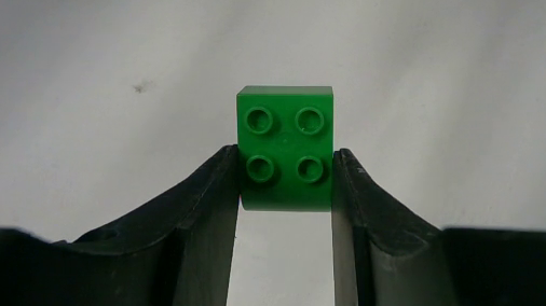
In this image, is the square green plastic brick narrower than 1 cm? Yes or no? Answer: No.
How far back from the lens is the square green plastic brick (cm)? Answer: 13.2 cm.
